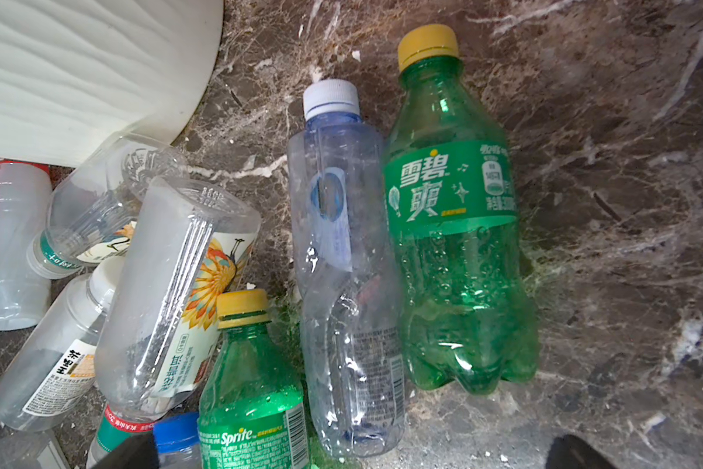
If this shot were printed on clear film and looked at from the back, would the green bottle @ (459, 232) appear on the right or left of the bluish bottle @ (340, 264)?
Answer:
Left
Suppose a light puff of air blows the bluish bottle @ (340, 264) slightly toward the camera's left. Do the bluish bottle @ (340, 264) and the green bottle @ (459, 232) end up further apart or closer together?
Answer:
Further apart
